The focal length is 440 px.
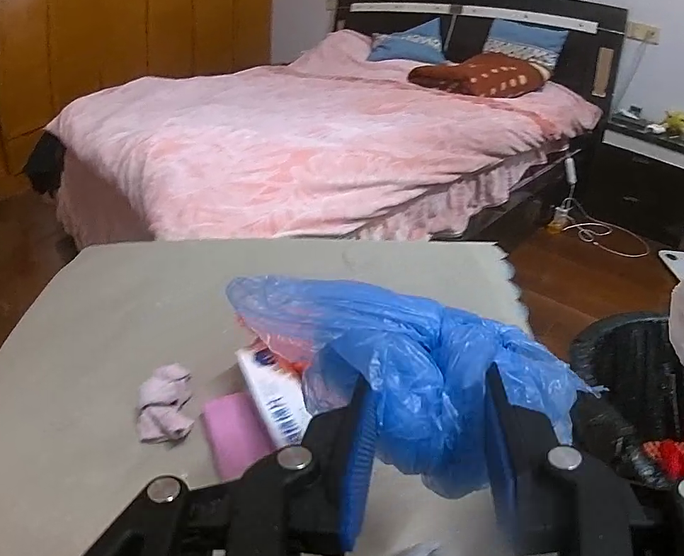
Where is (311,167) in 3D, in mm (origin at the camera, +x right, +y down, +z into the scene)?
(-61, -202, 788)

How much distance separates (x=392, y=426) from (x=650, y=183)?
1.939 meters

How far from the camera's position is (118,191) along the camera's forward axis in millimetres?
810

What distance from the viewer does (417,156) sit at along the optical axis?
93.5cm

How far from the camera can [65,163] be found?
52.26 inches

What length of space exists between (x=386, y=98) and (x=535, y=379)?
1.379 meters

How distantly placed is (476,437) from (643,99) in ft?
7.475

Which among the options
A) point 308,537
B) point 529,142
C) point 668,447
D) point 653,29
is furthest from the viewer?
point 653,29

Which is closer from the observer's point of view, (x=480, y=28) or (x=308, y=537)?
(x=308, y=537)

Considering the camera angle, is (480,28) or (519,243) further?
(480,28)

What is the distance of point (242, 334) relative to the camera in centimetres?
40.0

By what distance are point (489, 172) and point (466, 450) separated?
3.876 ft

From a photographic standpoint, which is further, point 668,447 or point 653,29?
point 653,29

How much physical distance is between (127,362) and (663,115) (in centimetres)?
230.2

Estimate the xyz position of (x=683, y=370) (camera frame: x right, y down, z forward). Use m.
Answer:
(0.385, 0.111, 0.379)

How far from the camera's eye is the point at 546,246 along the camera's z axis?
60.57 inches

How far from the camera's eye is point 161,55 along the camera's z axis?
2758 millimetres

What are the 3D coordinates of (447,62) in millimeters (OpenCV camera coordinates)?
(522, -1160, 2091)

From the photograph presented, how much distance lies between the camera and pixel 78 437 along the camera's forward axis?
0.966ft

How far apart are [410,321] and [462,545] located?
0.588 ft

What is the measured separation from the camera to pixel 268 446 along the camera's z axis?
27.2cm

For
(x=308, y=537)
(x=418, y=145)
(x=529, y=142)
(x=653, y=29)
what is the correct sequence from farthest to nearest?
(x=653, y=29) → (x=529, y=142) → (x=418, y=145) → (x=308, y=537)

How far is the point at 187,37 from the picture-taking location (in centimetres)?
283.6
